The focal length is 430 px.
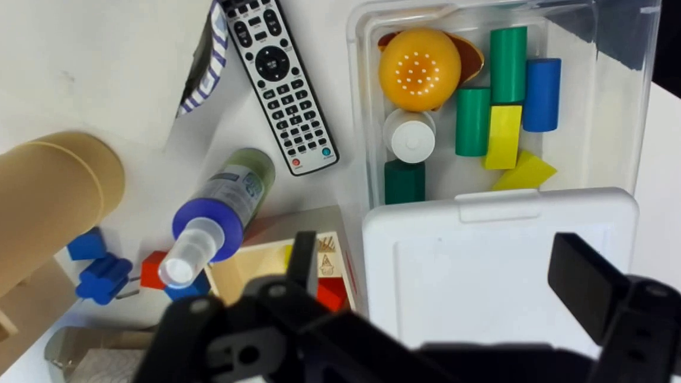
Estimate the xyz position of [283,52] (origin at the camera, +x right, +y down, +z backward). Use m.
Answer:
(-0.048, -0.118, -0.374)

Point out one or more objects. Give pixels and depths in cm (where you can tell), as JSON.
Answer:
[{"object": "spray bottle", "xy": [226, 201], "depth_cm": 30.3}, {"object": "remote", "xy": [282, 84], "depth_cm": 38.4}, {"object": "wooden tray", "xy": [321, 224]}]

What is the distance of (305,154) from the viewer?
0.407 m

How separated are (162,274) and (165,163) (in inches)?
7.97

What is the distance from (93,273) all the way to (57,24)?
0.230m

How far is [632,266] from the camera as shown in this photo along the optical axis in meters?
0.457

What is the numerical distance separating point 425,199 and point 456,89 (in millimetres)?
111

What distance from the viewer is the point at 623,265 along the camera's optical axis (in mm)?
317

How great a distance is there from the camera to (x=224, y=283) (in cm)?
41.4

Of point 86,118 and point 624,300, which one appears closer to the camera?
point 624,300

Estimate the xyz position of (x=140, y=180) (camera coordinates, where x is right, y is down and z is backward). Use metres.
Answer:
(-0.200, -0.011, -0.441)

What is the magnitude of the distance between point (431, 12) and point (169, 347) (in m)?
0.349

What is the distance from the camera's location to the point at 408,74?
36.2cm

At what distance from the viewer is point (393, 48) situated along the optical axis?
36.1cm

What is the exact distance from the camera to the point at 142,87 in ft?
1.171

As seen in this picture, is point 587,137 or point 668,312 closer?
point 668,312

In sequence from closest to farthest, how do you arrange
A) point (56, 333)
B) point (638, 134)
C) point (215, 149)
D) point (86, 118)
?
1. point (638, 134)
2. point (86, 118)
3. point (215, 149)
4. point (56, 333)

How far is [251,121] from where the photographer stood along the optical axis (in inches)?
16.36
